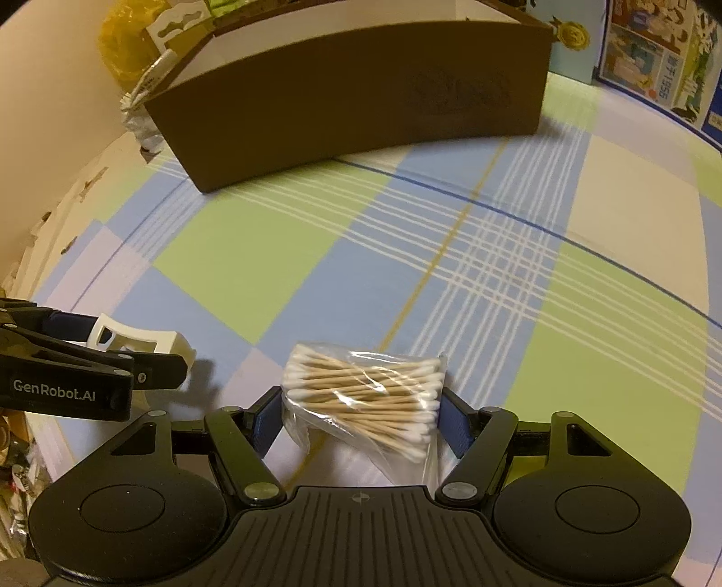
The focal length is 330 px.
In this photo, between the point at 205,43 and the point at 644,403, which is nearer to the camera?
the point at 644,403

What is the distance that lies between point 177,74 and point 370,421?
1.166ft

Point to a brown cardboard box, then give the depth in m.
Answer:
(352, 104), 0.234 m

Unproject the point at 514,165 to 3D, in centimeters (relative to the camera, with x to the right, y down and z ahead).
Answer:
(13.2, -12.6, 24.9)

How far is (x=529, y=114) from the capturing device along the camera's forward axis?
243 millimetres

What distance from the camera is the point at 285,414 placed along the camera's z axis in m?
0.129

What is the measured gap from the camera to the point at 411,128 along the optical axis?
26.0 cm

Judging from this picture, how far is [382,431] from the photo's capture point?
4.81 inches

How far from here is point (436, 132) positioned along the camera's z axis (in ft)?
0.872

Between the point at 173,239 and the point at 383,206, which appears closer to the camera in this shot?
the point at 383,206

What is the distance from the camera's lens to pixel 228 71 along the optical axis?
7.46 inches

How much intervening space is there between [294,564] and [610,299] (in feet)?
0.758

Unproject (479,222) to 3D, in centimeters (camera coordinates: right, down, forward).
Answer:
(8.5, -6.4, 22.6)

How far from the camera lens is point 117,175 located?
0.948 metres

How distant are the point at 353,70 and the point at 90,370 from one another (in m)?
0.250

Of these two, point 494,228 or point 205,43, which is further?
point 205,43

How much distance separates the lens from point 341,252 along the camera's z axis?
232 mm

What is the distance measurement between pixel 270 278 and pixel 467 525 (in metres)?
0.209

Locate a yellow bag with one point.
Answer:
(126, 35)

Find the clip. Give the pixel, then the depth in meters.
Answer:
[139,339], 0.172 meters
